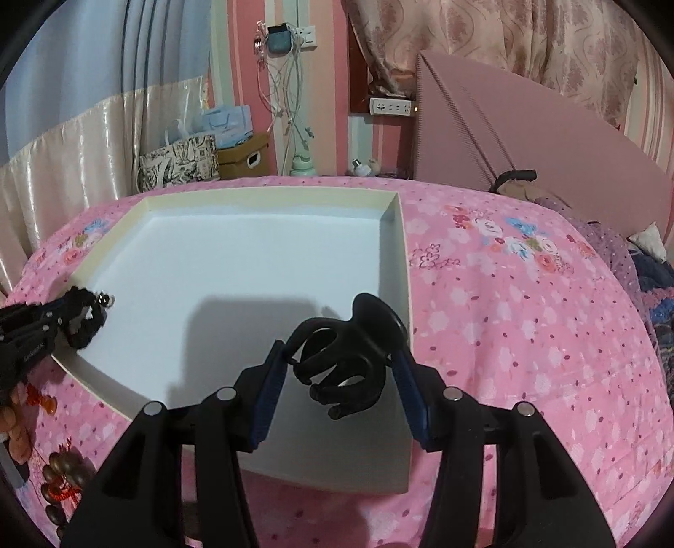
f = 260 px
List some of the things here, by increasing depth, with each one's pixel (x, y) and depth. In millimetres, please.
white shallow box: [203, 285], 202 mm
black and white bag: [188, 159], 563 mm
white power strip: [378, 106], 754 mm
brown cardboard box: [250, 158], 795 mm
green bottle: [302, 166], 910 mm

